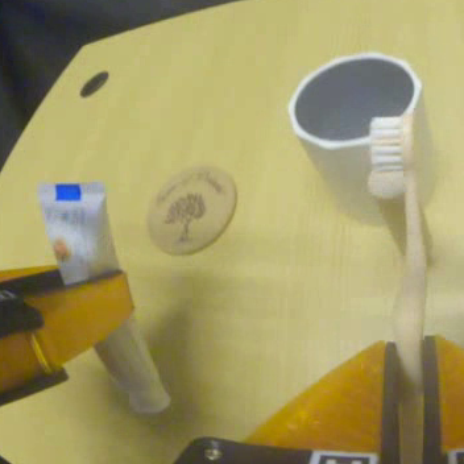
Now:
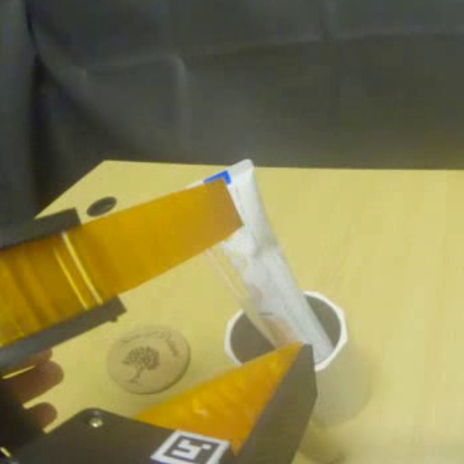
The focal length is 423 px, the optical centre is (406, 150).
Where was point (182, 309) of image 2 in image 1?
[213, 141]
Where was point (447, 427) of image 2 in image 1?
out of view
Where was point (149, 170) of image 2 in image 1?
[134, 36]
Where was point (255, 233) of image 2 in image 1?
moved
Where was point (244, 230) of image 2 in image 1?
moved
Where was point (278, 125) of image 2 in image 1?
out of view
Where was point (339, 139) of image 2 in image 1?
out of view
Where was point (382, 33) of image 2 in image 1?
out of view
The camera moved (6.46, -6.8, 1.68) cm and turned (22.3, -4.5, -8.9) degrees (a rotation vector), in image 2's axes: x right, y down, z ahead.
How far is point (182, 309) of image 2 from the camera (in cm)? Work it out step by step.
In image 1: (213, 141)
Lens distortion: too large to triangulate
Depth by eye ~ 36.4 cm
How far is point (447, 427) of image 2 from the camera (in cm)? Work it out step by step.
In image 1: out of view, so can't triangulate
Depth by eye ~ 24.2 cm
